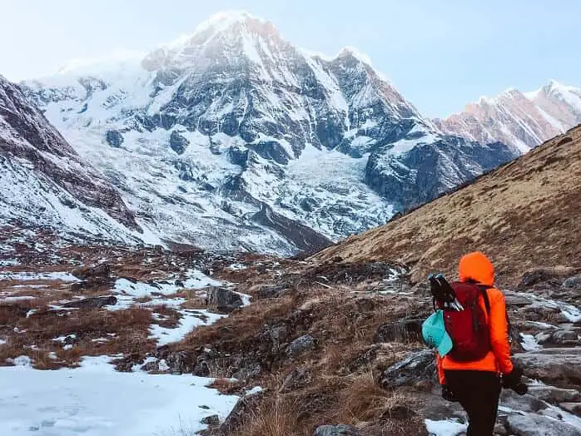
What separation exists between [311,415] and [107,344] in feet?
42.7

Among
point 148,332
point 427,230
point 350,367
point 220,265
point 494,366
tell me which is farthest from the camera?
point 220,265

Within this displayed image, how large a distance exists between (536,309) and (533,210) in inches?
751

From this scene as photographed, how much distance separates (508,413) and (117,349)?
1466 centimetres

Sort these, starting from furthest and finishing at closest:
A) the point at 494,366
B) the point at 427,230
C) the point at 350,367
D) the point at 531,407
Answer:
1. the point at 427,230
2. the point at 350,367
3. the point at 531,407
4. the point at 494,366

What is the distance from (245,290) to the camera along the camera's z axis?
34.0m

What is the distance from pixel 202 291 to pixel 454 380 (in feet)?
112

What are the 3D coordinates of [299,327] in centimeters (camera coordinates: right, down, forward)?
(26, 330, 1467)

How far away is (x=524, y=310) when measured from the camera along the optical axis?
42.8ft

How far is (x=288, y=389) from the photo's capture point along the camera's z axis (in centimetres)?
905

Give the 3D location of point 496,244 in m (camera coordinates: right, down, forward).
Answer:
(11.71, 1.52, 27.82)

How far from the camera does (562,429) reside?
5.42 metres

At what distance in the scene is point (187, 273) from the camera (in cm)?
5020

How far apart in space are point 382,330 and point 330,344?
1438mm

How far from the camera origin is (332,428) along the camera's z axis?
568 centimetres

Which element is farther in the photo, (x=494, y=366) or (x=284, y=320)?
(x=284, y=320)

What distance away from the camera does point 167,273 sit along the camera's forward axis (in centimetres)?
4984

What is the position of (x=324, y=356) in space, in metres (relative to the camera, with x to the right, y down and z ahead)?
(0.76, 3.15, 11.05)

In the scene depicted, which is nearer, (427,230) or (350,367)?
(350,367)

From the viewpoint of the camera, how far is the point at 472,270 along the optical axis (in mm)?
4914

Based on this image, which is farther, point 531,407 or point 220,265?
point 220,265

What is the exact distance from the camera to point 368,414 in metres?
6.65

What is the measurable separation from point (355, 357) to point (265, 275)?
122ft
